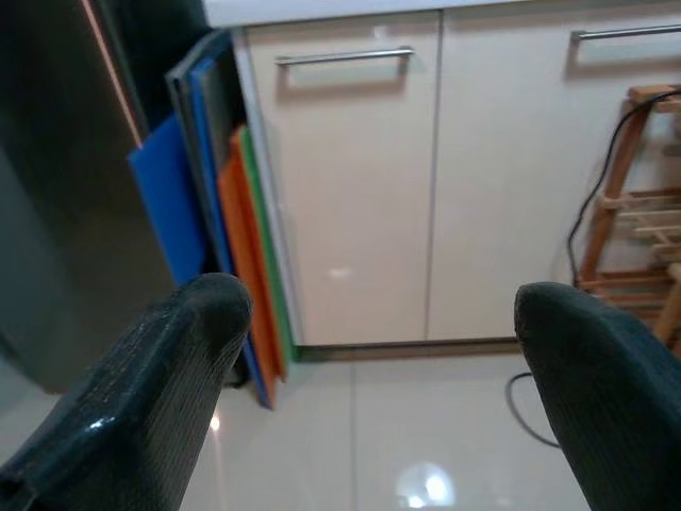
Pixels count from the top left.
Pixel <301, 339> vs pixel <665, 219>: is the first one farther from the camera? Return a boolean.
True

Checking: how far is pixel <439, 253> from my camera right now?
33.9 inches.

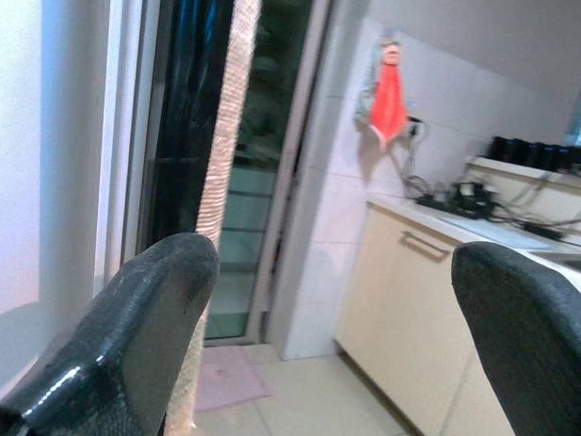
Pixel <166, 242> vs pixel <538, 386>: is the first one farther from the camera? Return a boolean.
True

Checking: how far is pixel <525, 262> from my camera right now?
3.1 inches.

